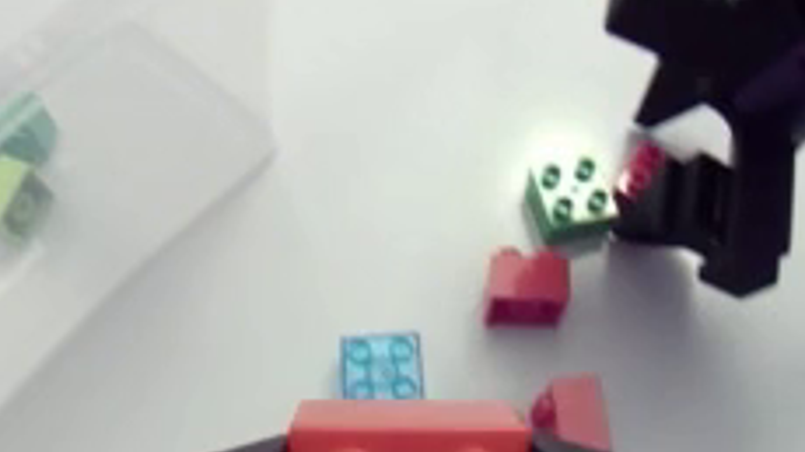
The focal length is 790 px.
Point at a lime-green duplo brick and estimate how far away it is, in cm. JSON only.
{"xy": [568, 183], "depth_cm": 34.2}
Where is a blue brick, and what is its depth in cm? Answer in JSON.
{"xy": [383, 369], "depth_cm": 30.6}
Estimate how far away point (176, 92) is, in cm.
27.2
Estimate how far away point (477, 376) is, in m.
0.324
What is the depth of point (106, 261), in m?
0.317
